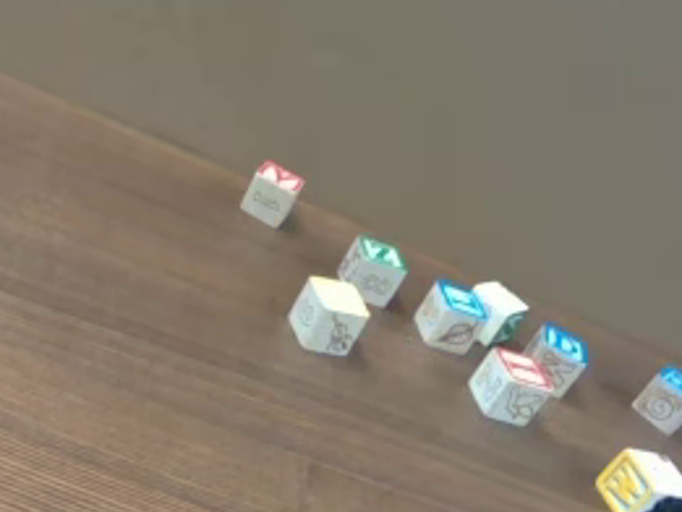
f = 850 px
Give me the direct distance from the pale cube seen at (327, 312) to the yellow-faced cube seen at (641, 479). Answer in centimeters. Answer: Around 18.7 cm.
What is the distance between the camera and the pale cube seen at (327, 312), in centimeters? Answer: Around 45.9 cm.
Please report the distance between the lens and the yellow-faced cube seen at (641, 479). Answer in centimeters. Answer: Around 44.6 cm.
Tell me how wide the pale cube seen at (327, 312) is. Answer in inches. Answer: Around 1.5 in.
